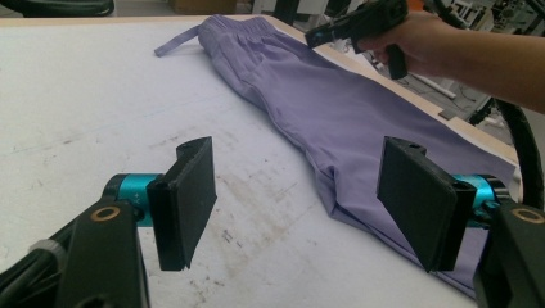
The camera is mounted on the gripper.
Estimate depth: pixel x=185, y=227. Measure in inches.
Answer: Close to 3.0 inches.
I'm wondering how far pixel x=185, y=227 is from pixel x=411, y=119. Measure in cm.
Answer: The distance is about 35.0 centimeters.
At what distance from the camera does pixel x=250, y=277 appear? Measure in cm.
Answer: 16.4 centimeters, roughly.
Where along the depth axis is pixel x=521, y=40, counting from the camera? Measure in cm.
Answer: Somewhere near 28.8 centimeters.
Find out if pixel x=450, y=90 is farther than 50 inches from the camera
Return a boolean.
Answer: True
